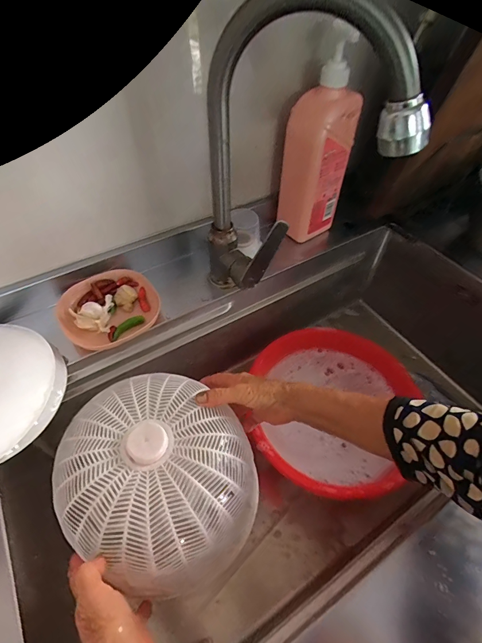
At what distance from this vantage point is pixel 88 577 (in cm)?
28.8

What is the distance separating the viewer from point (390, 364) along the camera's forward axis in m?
0.576

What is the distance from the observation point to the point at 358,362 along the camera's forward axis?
609 mm

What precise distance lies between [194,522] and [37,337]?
11.52 inches

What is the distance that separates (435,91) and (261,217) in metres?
0.306

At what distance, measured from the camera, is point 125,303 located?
1.568ft

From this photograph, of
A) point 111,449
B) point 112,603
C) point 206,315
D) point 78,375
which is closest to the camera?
point 112,603

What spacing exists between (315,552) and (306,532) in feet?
0.086

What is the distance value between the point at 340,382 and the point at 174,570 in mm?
381

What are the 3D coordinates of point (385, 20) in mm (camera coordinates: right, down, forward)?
(109, -227, 255)

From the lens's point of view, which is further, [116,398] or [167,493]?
[116,398]

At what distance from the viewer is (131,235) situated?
52.1 cm

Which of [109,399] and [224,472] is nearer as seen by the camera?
[224,472]

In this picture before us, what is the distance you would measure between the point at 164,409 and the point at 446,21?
1.941 ft

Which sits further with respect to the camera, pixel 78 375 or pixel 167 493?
pixel 78 375

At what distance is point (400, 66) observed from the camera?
0.267 meters

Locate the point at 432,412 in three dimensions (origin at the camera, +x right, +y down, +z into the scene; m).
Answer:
(0.184, 0.087, 0.325)

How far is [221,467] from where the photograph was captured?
36.1 centimetres

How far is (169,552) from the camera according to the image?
32.2 cm

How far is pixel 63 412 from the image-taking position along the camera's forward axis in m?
0.502

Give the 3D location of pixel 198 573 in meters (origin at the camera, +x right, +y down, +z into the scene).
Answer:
(-0.044, 0.260, 0.349)

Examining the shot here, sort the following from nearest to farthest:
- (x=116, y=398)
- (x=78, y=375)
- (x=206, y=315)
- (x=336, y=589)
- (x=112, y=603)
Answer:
1. (x=112, y=603)
2. (x=336, y=589)
3. (x=116, y=398)
4. (x=78, y=375)
5. (x=206, y=315)

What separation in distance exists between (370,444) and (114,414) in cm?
28.3
